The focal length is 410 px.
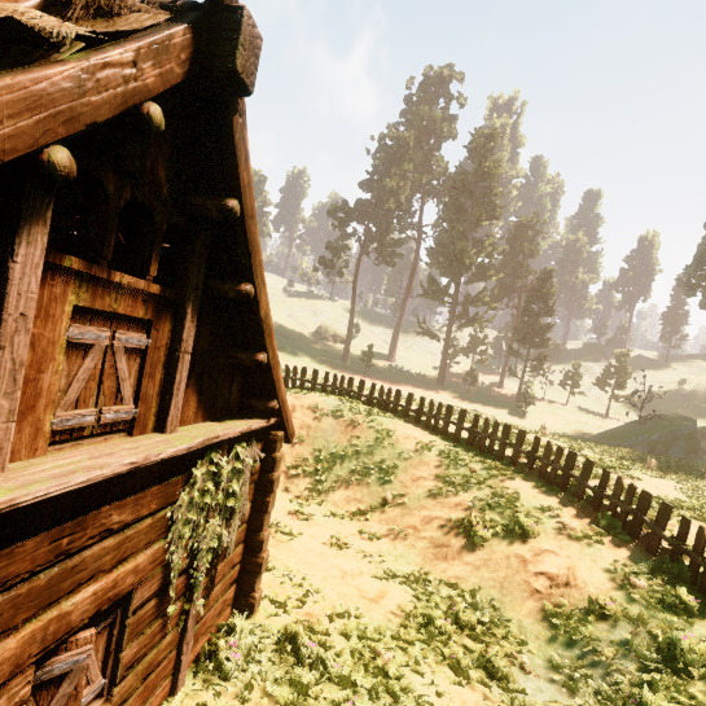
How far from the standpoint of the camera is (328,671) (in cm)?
627

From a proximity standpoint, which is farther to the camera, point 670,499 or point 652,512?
point 670,499

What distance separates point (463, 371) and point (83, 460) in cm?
7096

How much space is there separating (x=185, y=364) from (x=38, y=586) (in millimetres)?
2502

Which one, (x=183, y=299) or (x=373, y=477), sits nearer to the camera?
(x=183, y=299)

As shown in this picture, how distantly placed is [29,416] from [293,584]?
7.09 meters

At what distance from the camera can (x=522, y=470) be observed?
1391 cm

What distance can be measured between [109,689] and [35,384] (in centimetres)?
355

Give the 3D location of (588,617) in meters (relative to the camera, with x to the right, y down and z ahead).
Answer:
(4.70, 5.28, 8.08)

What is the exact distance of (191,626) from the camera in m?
5.57

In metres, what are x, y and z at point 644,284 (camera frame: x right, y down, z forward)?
(55.92, -13.02, 80.22)

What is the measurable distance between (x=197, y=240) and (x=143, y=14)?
199 cm

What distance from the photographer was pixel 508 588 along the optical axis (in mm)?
9278

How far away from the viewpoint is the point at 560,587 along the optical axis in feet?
29.4

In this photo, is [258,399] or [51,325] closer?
[51,325]

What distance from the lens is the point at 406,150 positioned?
5702 cm

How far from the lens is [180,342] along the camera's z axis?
482 centimetres

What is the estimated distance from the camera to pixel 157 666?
5050mm

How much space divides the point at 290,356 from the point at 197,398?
41766 millimetres

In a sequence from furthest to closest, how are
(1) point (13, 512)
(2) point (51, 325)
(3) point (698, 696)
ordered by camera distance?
(3) point (698, 696) → (2) point (51, 325) → (1) point (13, 512)

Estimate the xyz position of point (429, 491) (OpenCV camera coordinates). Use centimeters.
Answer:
(248, 453, 1331)

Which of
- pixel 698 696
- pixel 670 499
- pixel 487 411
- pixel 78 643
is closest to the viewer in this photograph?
pixel 78 643

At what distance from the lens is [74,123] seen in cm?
260
